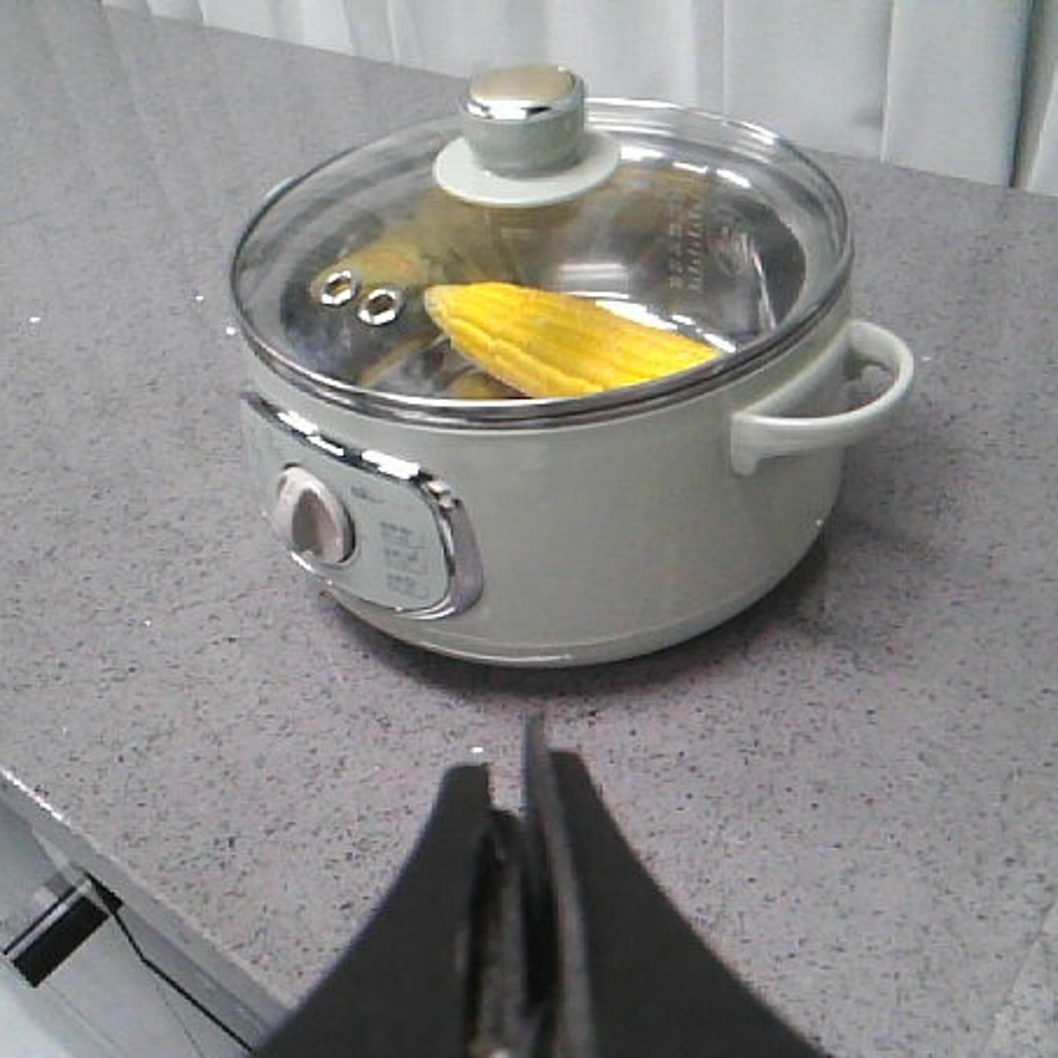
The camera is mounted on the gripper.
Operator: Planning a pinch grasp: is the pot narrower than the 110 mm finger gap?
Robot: no
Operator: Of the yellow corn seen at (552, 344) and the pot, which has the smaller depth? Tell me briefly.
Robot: Pretty sure it's the pot.
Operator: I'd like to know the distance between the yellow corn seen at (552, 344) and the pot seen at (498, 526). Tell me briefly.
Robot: Close to 123 mm.
